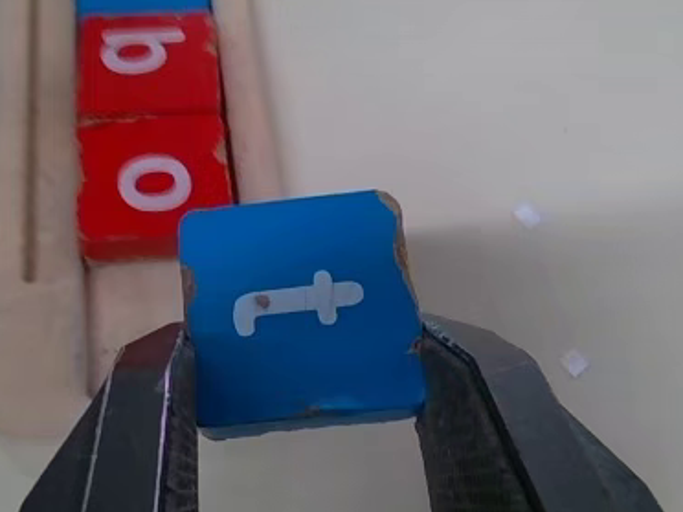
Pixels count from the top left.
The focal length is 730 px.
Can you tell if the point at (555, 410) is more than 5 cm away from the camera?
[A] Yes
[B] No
A
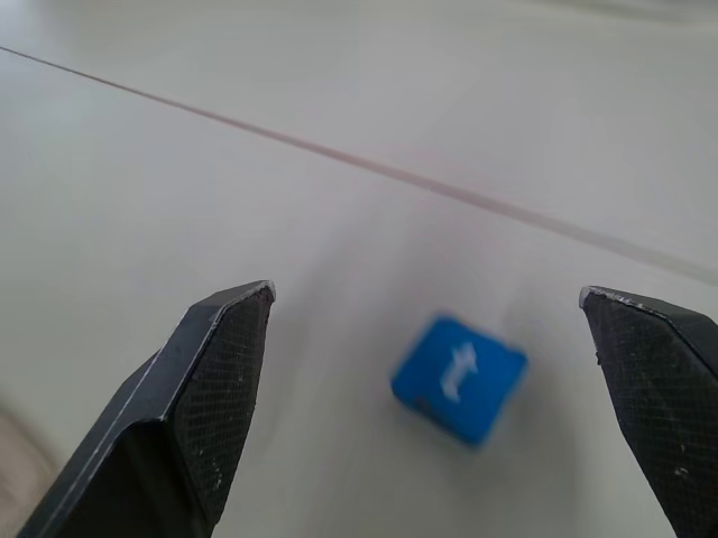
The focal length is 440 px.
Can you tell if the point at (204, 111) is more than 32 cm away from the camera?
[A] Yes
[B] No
B
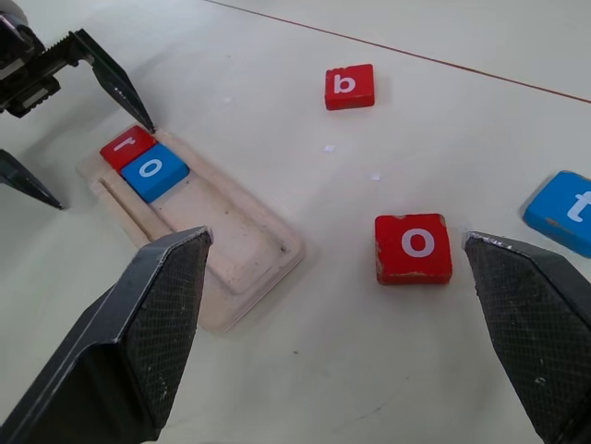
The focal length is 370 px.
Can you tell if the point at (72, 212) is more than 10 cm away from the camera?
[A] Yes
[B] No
A
